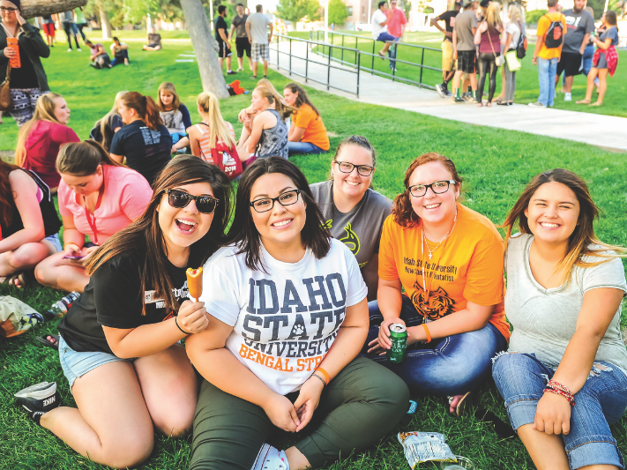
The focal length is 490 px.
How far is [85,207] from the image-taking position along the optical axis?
3835 mm

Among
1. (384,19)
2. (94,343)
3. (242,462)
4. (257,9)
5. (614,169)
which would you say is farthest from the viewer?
(384,19)

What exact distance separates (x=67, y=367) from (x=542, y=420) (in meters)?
2.47

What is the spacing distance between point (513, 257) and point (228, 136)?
4.73 meters

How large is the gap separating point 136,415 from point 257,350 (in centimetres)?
74

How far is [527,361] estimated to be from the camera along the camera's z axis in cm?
253

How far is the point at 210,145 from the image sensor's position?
652cm

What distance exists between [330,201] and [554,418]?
1836 mm

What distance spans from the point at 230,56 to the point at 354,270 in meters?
14.8

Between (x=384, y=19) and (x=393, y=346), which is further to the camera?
(x=384, y=19)

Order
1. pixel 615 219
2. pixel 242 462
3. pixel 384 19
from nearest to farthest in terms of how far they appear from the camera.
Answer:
pixel 242 462 < pixel 615 219 < pixel 384 19

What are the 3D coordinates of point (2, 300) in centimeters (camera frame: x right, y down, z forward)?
(-230, 48, 361)

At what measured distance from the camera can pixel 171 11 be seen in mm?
44023

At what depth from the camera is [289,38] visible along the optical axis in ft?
48.5

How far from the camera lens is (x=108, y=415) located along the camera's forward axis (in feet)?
8.20

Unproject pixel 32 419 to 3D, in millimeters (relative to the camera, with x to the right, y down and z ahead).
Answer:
(-1606, 1052, 2796)

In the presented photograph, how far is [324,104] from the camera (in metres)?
12.0

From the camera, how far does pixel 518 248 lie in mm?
2765

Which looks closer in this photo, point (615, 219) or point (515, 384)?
point (515, 384)

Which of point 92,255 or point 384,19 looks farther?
point 384,19

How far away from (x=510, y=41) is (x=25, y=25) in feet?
31.6

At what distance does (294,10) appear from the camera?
207 feet

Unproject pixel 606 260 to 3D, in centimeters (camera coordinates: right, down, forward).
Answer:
(143, 12, 241)
